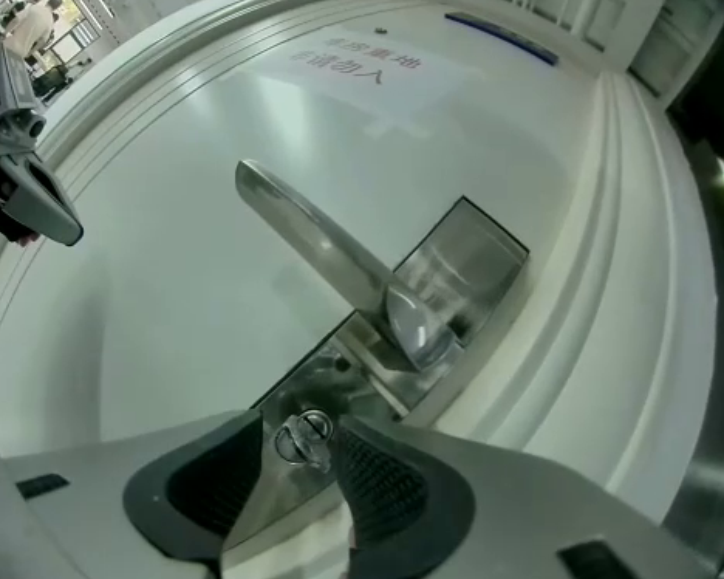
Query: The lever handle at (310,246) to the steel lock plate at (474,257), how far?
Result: 0.128 meters.
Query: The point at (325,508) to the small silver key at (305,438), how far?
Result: 0.046 meters.
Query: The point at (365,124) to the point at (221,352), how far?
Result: 0.250 meters.
